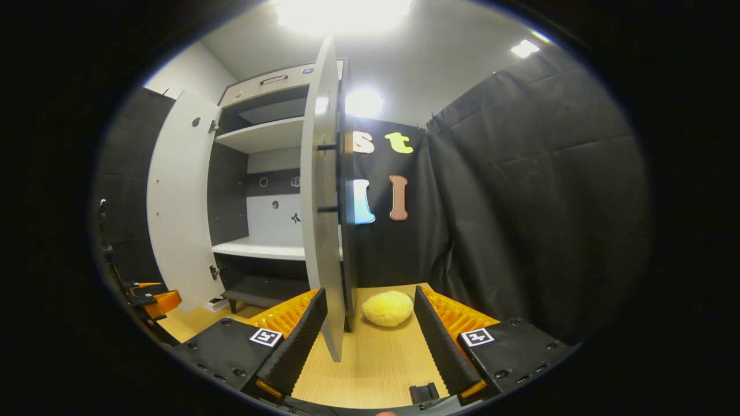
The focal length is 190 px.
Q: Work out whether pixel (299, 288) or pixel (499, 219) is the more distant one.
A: Pixel (499, 219)
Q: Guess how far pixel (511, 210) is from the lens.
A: 699 millimetres
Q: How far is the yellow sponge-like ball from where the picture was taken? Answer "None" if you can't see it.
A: 561 millimetres
